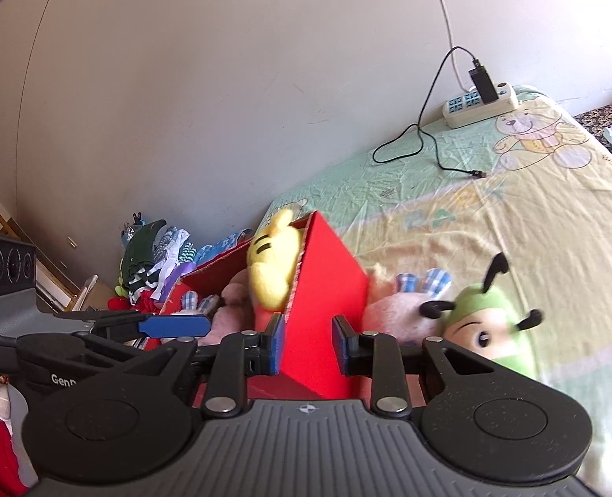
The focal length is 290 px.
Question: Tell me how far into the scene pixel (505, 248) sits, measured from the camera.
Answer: 27.4 cm

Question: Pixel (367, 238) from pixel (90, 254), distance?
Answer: 177.4 cm

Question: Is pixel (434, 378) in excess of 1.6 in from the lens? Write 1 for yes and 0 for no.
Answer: 1

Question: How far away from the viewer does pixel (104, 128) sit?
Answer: 78.8 cm

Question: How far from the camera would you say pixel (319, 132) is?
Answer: 68.2 cm

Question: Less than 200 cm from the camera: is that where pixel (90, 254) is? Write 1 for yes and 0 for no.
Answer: 1

